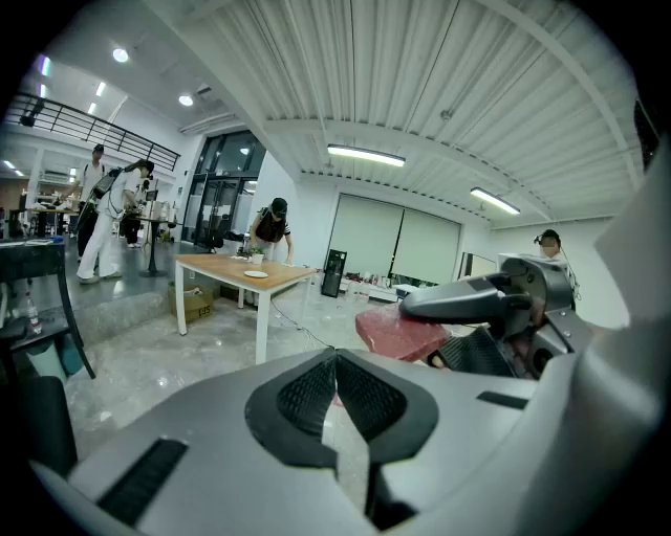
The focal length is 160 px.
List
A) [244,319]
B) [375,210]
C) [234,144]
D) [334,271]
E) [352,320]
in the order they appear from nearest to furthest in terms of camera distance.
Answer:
[244,319] < [352,320] < [334,271] < [375,210] < [234,144]

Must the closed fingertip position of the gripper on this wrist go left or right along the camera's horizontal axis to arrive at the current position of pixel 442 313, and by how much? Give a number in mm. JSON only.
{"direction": "right", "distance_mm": 78}

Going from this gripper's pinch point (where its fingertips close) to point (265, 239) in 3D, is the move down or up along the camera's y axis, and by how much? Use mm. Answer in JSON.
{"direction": "up", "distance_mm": 435}

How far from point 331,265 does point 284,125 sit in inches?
113.66

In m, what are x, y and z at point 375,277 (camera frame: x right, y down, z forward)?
(1.098, 0.241, 4.155)

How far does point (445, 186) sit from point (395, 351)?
4.131m

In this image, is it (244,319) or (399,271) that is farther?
(399,271)

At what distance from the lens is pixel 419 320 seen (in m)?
0.123

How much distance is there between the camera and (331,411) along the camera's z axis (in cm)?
90.1

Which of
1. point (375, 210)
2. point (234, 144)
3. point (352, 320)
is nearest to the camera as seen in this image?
point (352, 320)

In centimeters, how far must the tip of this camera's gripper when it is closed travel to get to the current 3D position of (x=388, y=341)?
3.8

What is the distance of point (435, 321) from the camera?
11.6cm

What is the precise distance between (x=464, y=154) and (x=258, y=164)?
5.867m

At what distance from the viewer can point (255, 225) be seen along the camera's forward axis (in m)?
1.781

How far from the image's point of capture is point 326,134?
80.28 inches

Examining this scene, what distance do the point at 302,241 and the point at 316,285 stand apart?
1.276m

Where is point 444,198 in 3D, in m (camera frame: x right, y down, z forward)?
(2.879, -1.872, 3.491)

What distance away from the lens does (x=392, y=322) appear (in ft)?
0.426

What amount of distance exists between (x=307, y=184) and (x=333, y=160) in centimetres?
128.4

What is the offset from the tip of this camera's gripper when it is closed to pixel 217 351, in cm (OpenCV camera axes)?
(-106.4, 69.0, 102.8)

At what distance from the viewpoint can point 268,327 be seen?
1.802 meters

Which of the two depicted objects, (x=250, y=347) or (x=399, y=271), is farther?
(x=399, y=271)

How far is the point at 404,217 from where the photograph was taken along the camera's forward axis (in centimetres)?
404.4

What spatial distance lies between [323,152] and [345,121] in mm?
1086

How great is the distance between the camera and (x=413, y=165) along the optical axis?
2530mm

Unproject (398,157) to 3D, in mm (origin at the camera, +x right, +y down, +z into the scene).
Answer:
(988, -1728, 2049)

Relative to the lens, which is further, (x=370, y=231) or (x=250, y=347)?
(x=370, y=231)
